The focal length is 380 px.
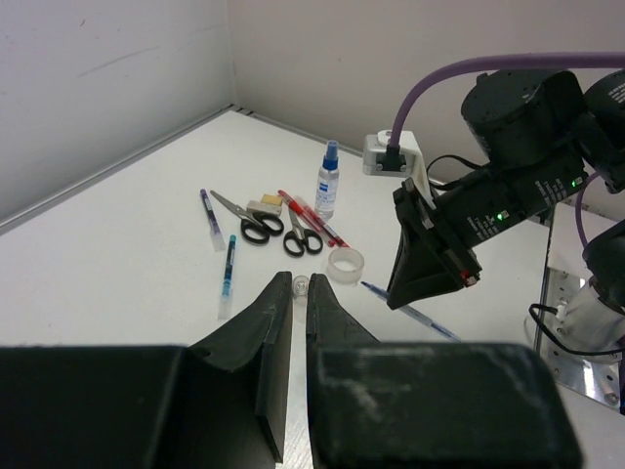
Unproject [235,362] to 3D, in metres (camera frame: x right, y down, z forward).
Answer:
(-0.014, 0.021, 0.066)

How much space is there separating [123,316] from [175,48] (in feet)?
1.816

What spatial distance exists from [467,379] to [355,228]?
57.9 cm

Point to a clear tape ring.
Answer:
[345,264]

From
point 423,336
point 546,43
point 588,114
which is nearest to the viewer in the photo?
point 588,114

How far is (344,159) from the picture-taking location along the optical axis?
75.8 cm

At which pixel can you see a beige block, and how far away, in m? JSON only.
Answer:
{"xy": [266, 207], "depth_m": 0.609}

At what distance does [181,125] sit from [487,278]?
2.253ft

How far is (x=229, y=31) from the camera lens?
846mm

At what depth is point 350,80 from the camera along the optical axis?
78.4 centimetres

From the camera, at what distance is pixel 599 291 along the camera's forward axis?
0.429m

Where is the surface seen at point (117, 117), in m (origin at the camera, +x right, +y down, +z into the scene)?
(-0.363, -0.223, 0.693)

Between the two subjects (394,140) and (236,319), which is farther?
(394,140)

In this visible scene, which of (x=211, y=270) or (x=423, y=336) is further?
(x=211, y=270)

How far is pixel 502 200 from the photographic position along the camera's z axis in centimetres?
30.7

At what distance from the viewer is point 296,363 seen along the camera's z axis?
0.429m

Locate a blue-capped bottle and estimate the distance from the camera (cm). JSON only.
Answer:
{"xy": [326, 182], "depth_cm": 57.2}

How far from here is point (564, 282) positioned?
55.5cm

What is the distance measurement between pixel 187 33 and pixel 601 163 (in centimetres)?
75.9

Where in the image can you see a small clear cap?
(302, 285)

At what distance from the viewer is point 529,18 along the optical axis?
1.926 ft
